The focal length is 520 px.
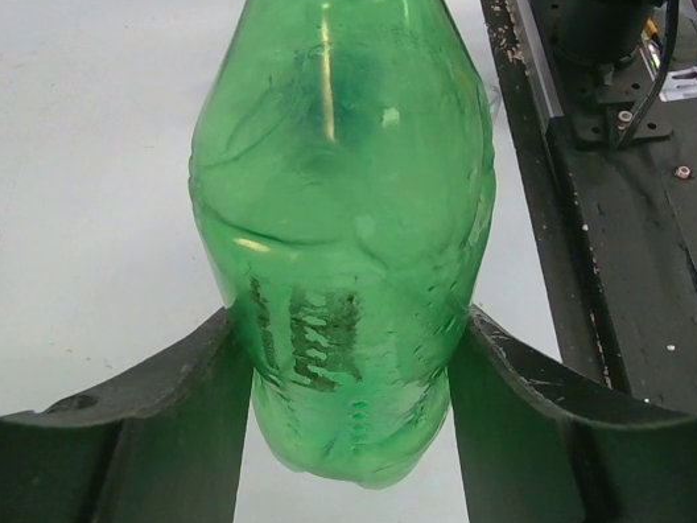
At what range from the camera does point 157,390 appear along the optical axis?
0.083 meters

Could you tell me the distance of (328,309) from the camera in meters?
0.094

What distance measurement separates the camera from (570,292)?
1.084ft

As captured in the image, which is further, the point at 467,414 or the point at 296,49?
the point at 467,414

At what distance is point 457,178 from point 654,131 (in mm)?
352

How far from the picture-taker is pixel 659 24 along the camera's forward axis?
1.324 ft

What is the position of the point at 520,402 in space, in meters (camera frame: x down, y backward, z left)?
(0.022, -0.081, -0.027)

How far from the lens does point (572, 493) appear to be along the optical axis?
0.207 ft

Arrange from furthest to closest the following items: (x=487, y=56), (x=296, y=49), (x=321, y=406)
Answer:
(x=487, y=56) → (x=321, y=406) → (x=296, y=49)

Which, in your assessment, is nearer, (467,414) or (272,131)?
(272,131)

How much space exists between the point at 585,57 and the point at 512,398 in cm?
38.5

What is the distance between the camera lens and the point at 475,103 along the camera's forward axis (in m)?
0.093

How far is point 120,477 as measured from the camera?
63mm

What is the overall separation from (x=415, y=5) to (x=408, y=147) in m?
0.022

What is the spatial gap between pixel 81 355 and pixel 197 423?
29.1 cm

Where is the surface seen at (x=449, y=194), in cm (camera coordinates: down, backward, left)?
(-1.2, -8.9, -1.8)

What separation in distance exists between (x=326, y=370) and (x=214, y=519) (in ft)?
0.120

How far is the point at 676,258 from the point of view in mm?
325

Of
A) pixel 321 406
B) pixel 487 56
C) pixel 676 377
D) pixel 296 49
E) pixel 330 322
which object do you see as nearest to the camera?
pixel 296 49

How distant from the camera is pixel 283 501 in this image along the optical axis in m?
0.289

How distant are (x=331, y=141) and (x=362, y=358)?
0.150 feet

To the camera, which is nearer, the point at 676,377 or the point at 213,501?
the point at 213,501

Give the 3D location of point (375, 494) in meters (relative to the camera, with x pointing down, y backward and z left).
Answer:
(0.127, -0.285, -0.015)
